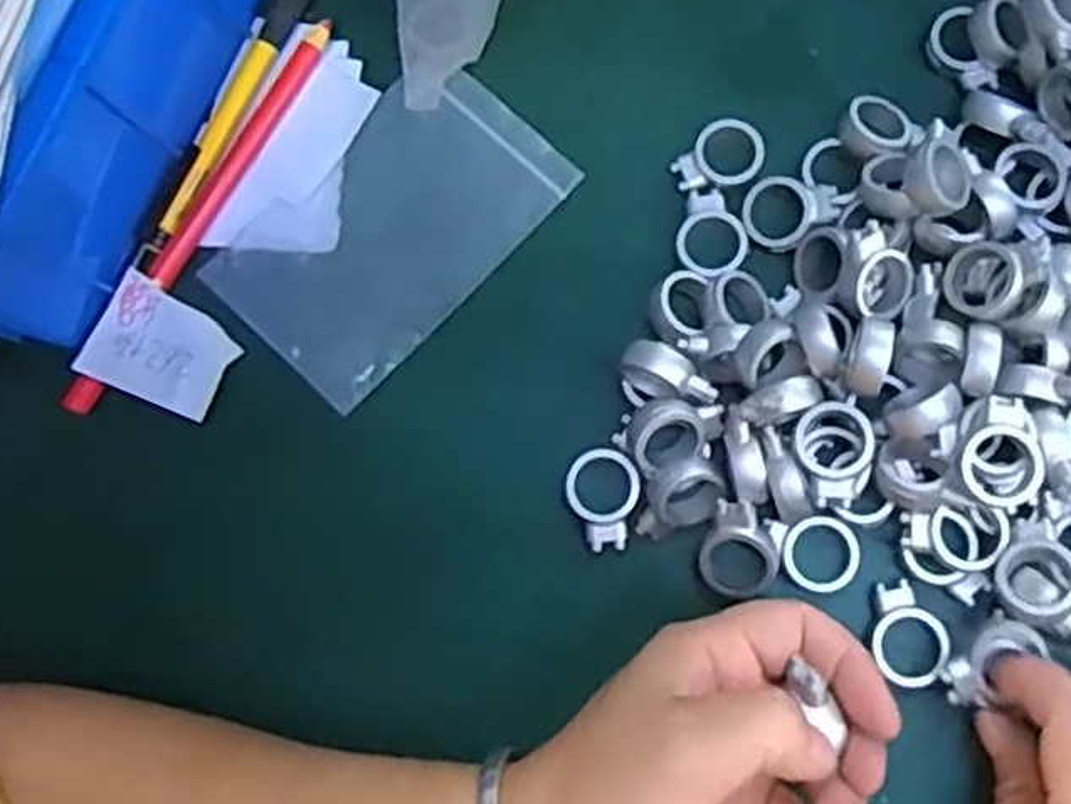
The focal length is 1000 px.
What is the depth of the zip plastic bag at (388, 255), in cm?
37.5
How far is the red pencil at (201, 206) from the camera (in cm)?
37.6
